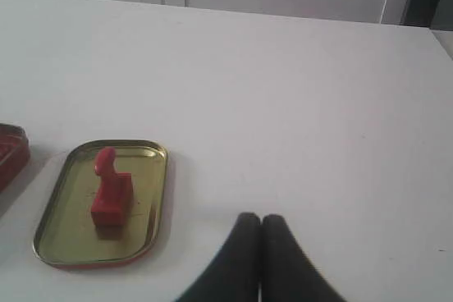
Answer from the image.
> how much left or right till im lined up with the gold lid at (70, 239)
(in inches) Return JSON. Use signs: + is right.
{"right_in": -5.7}
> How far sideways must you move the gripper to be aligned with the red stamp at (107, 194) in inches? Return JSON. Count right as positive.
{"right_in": -4.8}
